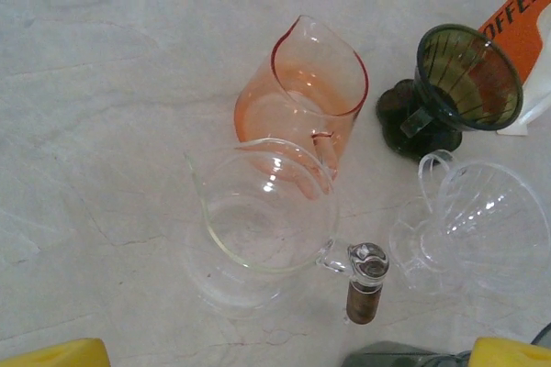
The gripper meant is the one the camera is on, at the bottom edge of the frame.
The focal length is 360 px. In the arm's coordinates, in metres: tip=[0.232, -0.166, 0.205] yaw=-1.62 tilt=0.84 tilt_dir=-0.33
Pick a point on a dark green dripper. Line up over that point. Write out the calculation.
Dark green dripper: at (461, 83)
Where the gripper would land: (210, 353)
Error right in the image ≈ 0.216 m
Error up in the image ≈ 0.244 m
Image right, in the arm's axes = (cos(yaw), sin(yaw)) = (cos(-1.62), sin(-1.62)) = (-0.049, -0.999)
Image up, in the arm's axes = (-sin(yaw), cos(yaw)) = (0.999, -0.049)
Move = error right * image right + error up * image up = 0.216 * (-0.049, -0.999) + 0.244 * (0.999, -0.049) = (0.233, -0.228) m
New position = tip + move = (0.232, -0.166) + (0.233, -0.228) = (0.465, -0.394) m
Length of the move = sqrt(0.233^2 + (-0.228)^2) = 0.326 m
Lined up to begin with (within 0.02 m)? 0.326 >= 0.02, so no
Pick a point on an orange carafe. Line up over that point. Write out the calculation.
Orange carafe: at (305, 87)
Where the gripper would land: (210, 353)
Error right in the image ≈ 0.069 m
Error up in the image ≈ 0.232 m
Image right, in the arm's axes = (cos(yaw), sin(yaw)) = (cos(-1.62), sin(-1.62)) = (-0.049, -0.999)
Image up, in the arm's axes = (-sin(yaw), cos(yaw)) = (0.999, -0.049)
Move = error right * image right + error up * image up = 0.069 * (-0.049, -0.999) + 0.232 * (0.999, -0.049) = (0.228, -0.080) m
New position = tip + move = (0.232, -0.166) + (0.228, -0.080) = (0.460, -0.246) m
Length of the move = sqrt(0.228^2 + (-0.080)^2) = 0.242 m
Lined up to begin with (within 0.02 m)? 0.242 >= 0.02, so no
